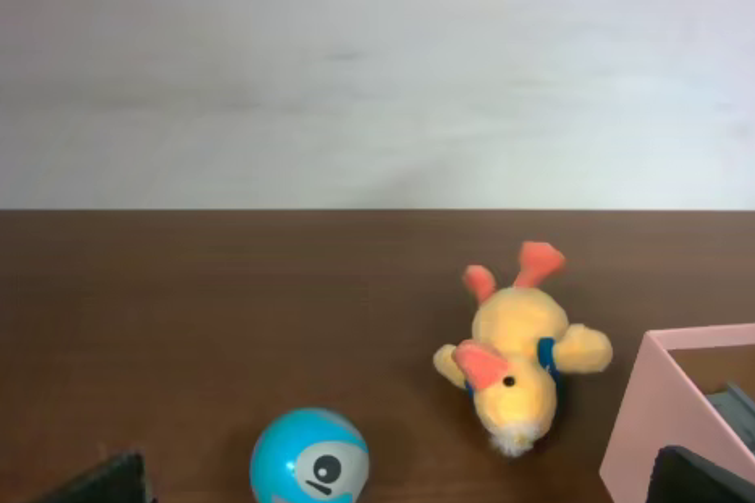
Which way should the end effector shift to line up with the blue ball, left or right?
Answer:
left
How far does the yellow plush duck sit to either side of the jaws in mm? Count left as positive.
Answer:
-76
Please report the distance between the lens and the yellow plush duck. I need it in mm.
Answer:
328
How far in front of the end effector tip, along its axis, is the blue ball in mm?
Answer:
110
